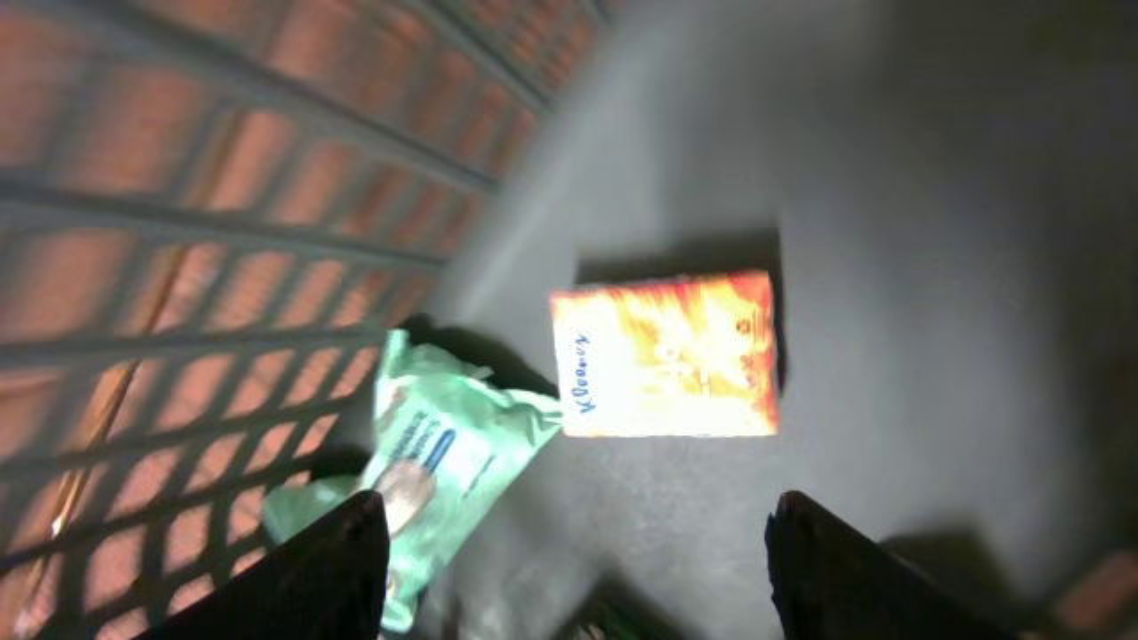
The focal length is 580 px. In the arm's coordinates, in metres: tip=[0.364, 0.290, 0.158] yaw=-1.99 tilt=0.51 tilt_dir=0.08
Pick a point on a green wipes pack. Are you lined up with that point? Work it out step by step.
Green wipes pack: pixel (427, 452)
Spot straight below the gripper: (647, 419)
Gap right in the picture ≈ -0.080 m
Gap up in the picture ≈ -0.017 m
Picture right, in the arm's axes = (cos(yaw), sin(yaw)) = (cos(-1.99), sin(-1.99)) = (-0.407, -0.913)
Picture up, in the arm's axes = (-sin(yaw), cos(yaw)) = (0.913, -0.407)
Move = gap right × picture right + gap up × picture up = -0.080 × (-0.407, -0.913) + (-0.017) × (0.913, -0.407) = (0.017, 0.080) m
Target = tip + move = (0.364, 0.290) + (0.017, 0.080) = (0.381, 0.370) m
Length of the move = √(0.017² + 0.080²) = 0.082 m
Lined up (within 0.02 m)? 0.082 ≥ 0.02, so no
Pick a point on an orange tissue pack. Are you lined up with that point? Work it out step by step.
Orange tissue pack: pixel (667, 352)
Spot straight below the gripper: (647, 419)
Gap right in the picture ≈ 0.007 m
Gap up in the picture ≈ 0.023 m
Picture right, in the arm's axes = (cos(yaw), sin(yaw)) = (cos(-1.99), sin(-1.99)) = (-0.407, -0.913)
Picture up, in the arm's axes = (-sin(yaw), cos(yaw)) = (0.913, -0.407)
Move = gap right × picture right + gap up × picture up = 0.007 × (-0.407, -0.913) + 0.023 × (0.913, -0.407) = (0.018, -0.016) m
Target = tip + move = (0.364, 0.290) + (0.018, -0.016) = (0.382, 0.274) m
Length of the move = √(0.018² + (-0.016)²) = 0.024 m
Lined up (within 0.02 m)? 0.024 ≥ 0.02, so no
